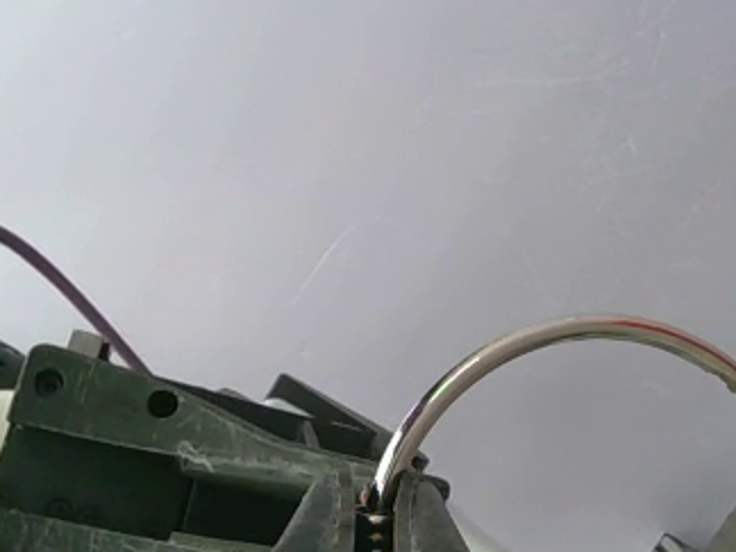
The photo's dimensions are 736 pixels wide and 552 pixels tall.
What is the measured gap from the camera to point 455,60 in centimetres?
78.9

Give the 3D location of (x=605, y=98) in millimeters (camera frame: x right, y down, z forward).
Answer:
(208, -153, 799)

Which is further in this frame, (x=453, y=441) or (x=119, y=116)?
(x=453, y=441)

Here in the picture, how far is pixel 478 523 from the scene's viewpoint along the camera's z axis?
0.843 metres

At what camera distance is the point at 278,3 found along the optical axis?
774mm

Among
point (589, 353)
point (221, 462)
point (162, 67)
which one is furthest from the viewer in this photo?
point (589, 353)

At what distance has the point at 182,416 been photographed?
217mm

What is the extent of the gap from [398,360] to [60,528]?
0.617 meters

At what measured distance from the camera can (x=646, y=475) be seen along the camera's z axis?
84.6cm

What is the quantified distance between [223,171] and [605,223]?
342 millimetres

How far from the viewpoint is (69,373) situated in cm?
22.7

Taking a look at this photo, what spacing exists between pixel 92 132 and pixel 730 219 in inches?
22.41

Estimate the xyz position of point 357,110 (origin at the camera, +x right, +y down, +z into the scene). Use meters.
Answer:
(-0.008, -0.140, 0.790)

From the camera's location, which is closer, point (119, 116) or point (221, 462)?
point (221, 462)

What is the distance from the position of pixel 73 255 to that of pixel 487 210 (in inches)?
14.39

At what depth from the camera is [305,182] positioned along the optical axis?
79.5cm

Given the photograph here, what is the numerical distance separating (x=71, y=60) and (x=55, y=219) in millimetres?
132

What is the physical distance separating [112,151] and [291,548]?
72.3 cm

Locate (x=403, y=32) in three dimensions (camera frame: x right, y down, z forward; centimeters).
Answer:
(3.0, -20.2, 78.3)

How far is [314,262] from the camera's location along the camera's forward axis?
80.5cm

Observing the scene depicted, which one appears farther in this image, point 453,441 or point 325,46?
point 453,441

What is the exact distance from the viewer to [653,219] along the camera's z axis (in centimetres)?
81.5

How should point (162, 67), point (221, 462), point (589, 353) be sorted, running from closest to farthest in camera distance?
1. point (221, 462)
2. point (162, 67)
3. point (589, 353)
